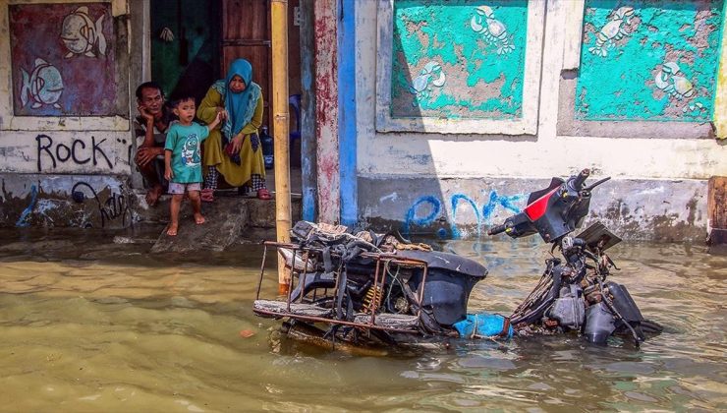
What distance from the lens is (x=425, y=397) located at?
3.70 metres

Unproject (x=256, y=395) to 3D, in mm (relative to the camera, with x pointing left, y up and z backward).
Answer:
(551, -978, -3676)

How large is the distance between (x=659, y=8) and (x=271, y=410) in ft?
20.7

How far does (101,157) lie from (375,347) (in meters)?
4.98

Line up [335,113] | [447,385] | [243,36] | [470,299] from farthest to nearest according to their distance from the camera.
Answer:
[243,36], [335,113], [470,299], [447,385]

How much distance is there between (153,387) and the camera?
3703mm

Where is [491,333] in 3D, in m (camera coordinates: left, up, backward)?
(-0.79, -0.78, -4.39)

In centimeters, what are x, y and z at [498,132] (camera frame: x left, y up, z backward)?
(-149, 82, -783)

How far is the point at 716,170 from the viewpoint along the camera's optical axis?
25.5ft

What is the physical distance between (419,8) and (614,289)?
4.33 m

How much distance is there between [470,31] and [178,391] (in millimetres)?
5405

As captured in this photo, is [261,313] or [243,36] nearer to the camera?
[261,313]

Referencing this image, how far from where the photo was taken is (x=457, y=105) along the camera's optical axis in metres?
7.86

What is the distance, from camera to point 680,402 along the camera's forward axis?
3.68m

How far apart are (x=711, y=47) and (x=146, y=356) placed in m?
6.62

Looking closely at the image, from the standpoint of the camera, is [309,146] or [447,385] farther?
[309,146]

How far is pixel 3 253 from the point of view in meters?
6.73

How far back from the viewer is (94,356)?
162 inches

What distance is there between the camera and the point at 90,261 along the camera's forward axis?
651 centimetres

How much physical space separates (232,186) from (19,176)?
2397 millimetres

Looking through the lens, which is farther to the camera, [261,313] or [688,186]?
[688,186]

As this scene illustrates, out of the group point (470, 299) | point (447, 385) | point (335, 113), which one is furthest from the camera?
point (335, 113)

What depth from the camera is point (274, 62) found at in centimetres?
529
